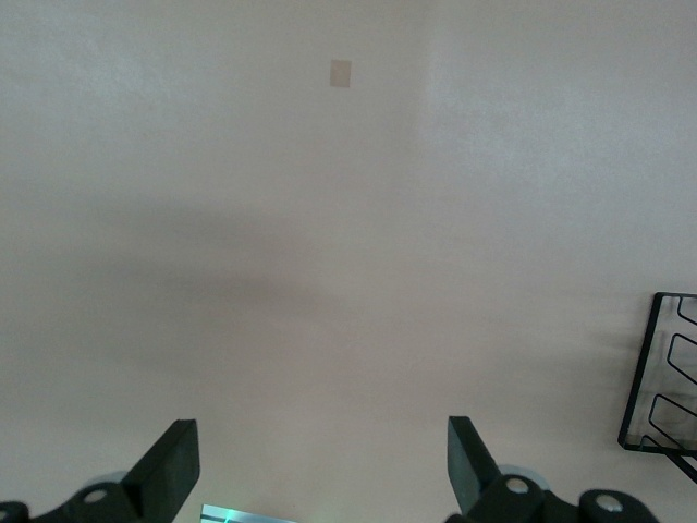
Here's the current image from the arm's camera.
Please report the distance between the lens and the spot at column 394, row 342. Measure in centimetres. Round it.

57

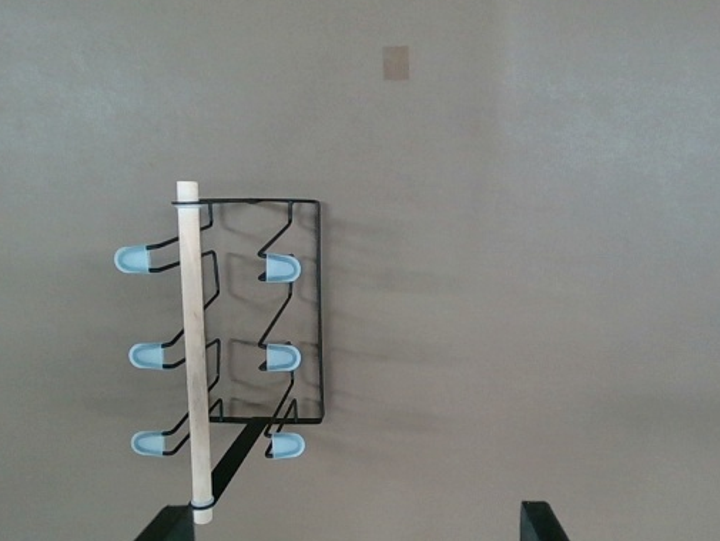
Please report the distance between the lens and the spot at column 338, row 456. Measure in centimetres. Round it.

58

